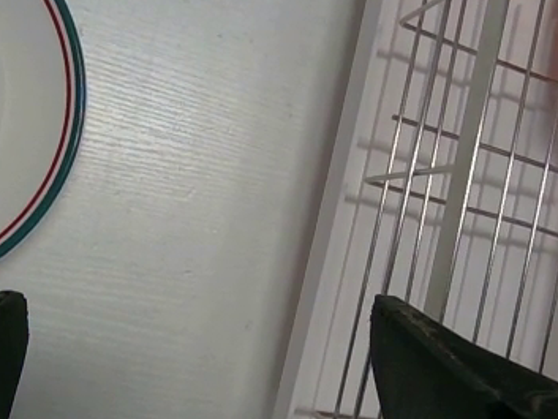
Let me know whether the surface at (64, 98) is farther from the camera than 8 inches. Yes or no?
=> yes
The surface at (217, 13) or the surface at (2, 283): which one is nearer the camera?
=> surface at (2, 283)
i need the depth for the surface at (244, 396)
Use inches.
=> 14.2
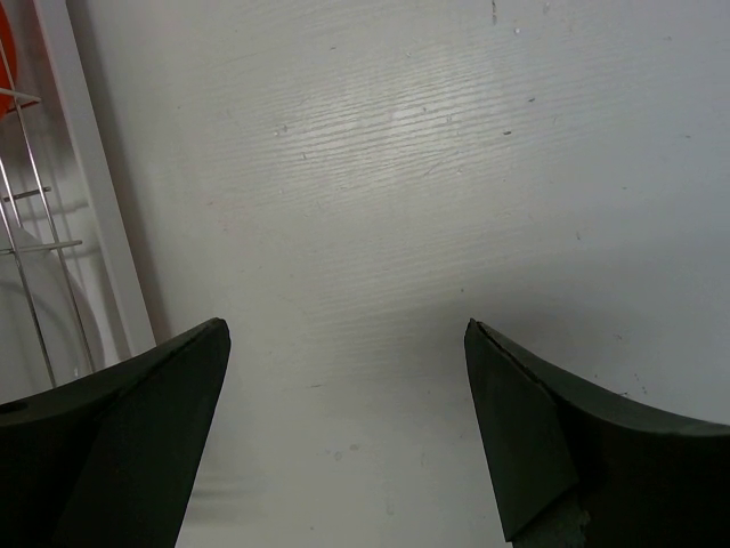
Let me know whether the surface at (260, 531) is farther from the camera than 7 inches. Yes or no?
=> yes
i need the depth for the surface at (110, 349)
Use inches.
=> 13.4
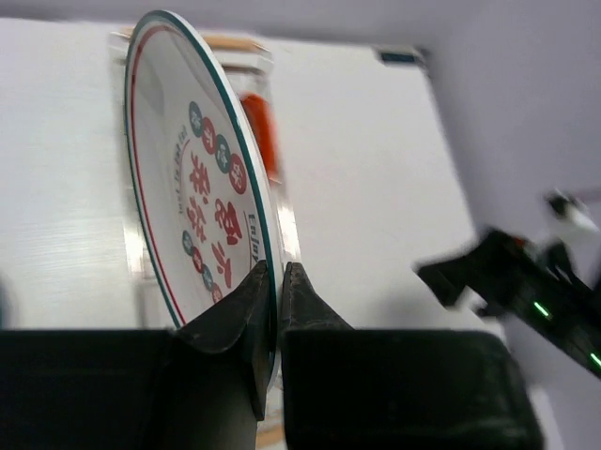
Let me know whether the surface at (316, 222) is farther from the camera than 30 inches. Yes or no?
=> no
i need the depth for the surface at (382, 203)
Use inches.
=> 26.2
